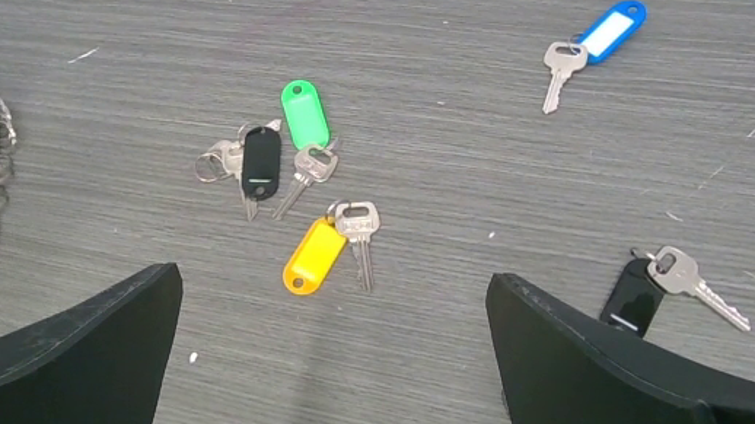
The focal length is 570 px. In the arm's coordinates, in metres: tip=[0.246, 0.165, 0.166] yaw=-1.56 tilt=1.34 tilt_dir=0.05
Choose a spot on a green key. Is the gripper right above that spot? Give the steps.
Green key: at (305, 112)
Spot straight below the gripper: (383, 390)
Gap right in the image ≈ -0.041 m
Gap up in the image ≈ 0.161 m
Image right, in the arm's axes = (cos(yaw), sin(yaw)) = (cos(-1.56), sin(-1.56)) = (0.011, -1.000)
Image up, in the arm's axes = (-sin(yaw), cos(yaw)) = (1.000, 0.011)
Move = gap right · image right + gap up · image up = -0.041 · (0.011, -1.000) + 0.161 · (1.000, 0.011) = (0.161, 0.043) m
Goal = tip + move = (0.246, 0.165) + (0.161, 0.043) = (0.407, 0.208) m
Distance to move = √(0.161² + 0.043²) = 0.167 m
Lined up (within 0.02 m)? 0.167 ≥ 0.02, so no
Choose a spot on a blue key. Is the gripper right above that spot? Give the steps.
Blue key: at (596, 34)
Spot straight below the gripper: (383, 390)
Gap right in the image ≈ 0.136 m
Gap up in the image ≈ 0.203 m
Image right, in the arm's axes = (cos(yaw), sin(yaw)) = (cos(-1.56), sin(-1.56)) = (0.011, -1.000)
Image up, in the arm's axes = (-sin(yaw), cos(yaw)) = (1.000, 0.011)
Move = gap right · image right + gap up · image up = 0.136 · (0.011, -1.000) + 0.203 · (1.000, 0.011) = (0.204, -0.134) m
Goal = tip + move = (0.246, 0.165) + (0.204, -0.134) = (0.450, 0.031) m
Distance to move = √(0.204² + (-0.134)²) = 0.244 m
Lined up (within 0.02 m)? 0.244 ≥ 0.02, so no
